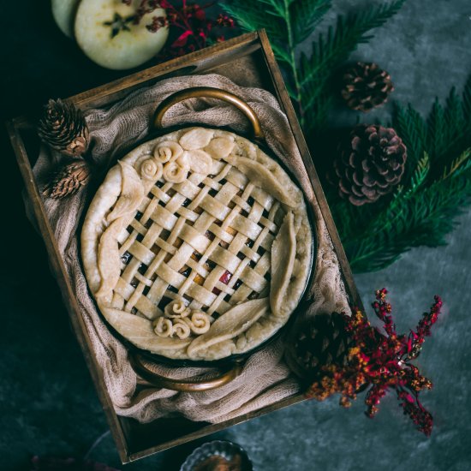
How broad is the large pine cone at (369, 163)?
6.5 cm

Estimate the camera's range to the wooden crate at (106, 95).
73.7 cm

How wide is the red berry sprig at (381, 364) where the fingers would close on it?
11.6 cm

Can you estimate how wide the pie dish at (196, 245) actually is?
20.8 cm

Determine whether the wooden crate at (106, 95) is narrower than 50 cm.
yes

